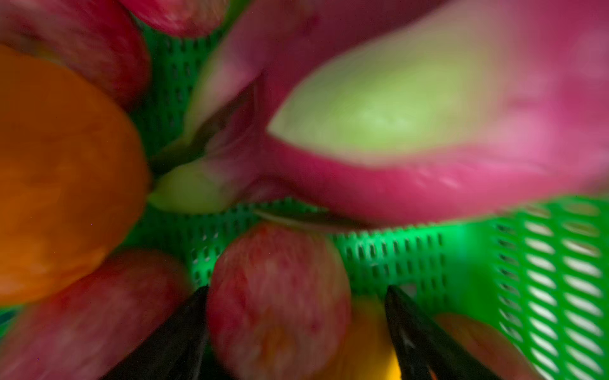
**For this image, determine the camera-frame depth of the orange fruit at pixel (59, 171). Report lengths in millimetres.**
It's about 52 mm away.

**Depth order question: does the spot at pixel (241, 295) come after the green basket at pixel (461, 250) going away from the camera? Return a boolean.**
False

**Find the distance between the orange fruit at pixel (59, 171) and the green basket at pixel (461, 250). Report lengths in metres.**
Estimated: 0.170 m.

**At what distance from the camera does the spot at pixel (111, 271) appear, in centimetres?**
The camera is 7.8 cm from the spot at pixel (111, 271).

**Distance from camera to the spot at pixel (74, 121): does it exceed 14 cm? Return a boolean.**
False

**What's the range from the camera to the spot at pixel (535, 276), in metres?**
I'd estimate 0.101 m.

